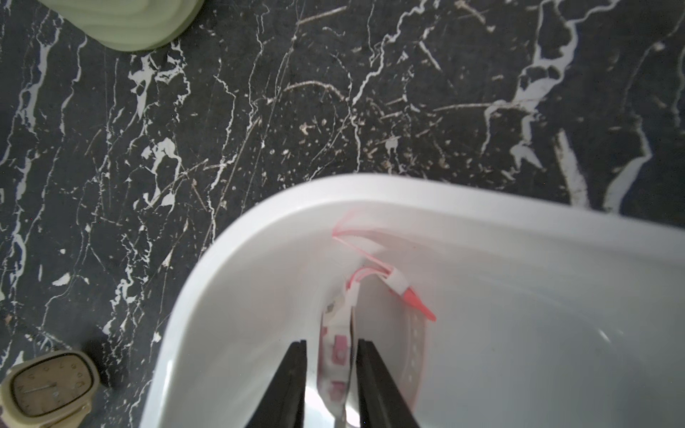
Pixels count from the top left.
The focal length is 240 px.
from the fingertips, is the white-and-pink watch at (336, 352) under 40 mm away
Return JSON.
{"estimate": true}
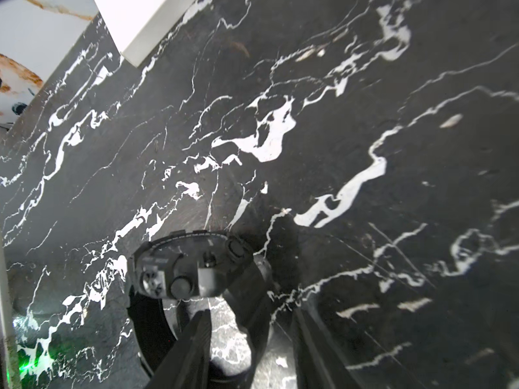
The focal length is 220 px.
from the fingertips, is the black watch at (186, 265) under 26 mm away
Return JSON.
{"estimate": false}
